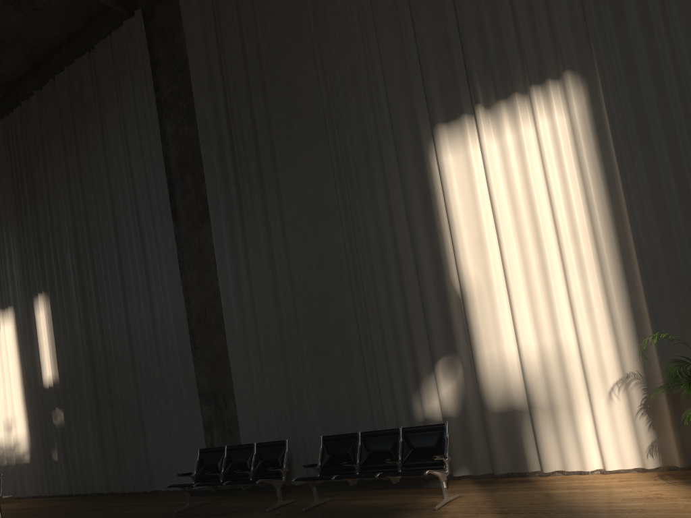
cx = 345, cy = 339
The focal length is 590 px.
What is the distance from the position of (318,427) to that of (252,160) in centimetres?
422

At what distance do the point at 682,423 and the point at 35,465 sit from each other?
12738 millimetres

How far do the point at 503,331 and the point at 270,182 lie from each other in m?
4.31

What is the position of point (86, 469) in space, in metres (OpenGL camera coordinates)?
(-5.21, -2.62, -11.95)

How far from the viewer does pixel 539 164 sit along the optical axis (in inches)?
267

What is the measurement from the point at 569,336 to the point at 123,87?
922 cm

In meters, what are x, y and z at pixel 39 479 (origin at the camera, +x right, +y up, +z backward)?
(-6.75, -3.09, -13.07)

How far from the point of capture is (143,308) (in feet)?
35.5

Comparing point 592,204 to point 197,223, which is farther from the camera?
point 197,223

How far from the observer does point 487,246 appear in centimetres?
710

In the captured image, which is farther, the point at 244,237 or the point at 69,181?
the point at 69,181

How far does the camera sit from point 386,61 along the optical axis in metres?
7.80

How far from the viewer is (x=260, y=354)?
30.2 feet

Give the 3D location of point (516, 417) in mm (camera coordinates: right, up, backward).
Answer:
(2002, -913, -6940)

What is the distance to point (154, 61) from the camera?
10744 millimetres

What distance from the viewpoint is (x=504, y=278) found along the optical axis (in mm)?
7051

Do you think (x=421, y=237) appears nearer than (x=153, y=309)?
Yes

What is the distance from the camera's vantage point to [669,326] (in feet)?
19.9

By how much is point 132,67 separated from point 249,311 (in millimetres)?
5374

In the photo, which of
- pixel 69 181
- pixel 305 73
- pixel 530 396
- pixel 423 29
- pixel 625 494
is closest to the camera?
pixel 625 494

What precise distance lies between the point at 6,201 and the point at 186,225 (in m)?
6.06

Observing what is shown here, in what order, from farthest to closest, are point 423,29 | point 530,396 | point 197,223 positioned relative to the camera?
point 197,223 → point 423,29 → point 530,396

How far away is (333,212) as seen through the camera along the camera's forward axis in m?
8.38
